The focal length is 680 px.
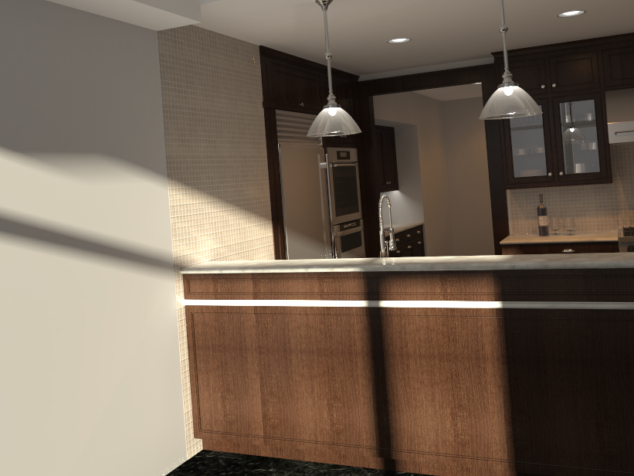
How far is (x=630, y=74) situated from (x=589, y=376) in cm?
347

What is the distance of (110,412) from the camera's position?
3486mm

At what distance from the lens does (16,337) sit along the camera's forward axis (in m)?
2.95

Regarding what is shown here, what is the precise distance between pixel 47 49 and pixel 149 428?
2035 millimetres

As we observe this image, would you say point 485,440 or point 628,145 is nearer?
point 485,440

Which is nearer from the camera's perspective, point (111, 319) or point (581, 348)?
point (581, 348)

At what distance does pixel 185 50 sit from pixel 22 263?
1.77 metres

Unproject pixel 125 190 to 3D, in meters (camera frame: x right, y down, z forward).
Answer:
(-1.02, -0.25, 3.60)

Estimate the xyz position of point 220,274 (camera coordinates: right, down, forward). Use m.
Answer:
(-0.55, 0.21, 3.95)

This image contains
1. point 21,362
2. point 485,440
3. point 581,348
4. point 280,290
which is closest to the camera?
point 21,362

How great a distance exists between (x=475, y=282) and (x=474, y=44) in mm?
2941

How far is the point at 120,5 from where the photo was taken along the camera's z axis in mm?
3264

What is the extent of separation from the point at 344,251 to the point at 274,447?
262 centimetres

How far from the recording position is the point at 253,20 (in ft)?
13.8

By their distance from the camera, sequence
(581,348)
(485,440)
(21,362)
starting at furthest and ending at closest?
(485,440), (581,348), (21,362)

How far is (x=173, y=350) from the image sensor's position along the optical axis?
3972 mm

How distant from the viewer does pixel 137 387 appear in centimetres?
368

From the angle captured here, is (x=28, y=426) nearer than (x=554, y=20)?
Yes

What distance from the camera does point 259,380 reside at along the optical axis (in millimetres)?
3931

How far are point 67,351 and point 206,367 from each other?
3.32 feet

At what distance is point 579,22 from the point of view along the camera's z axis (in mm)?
5003

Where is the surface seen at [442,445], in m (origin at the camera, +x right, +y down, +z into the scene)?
(0.63, 1.03, 3.54)

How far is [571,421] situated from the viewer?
3.27m
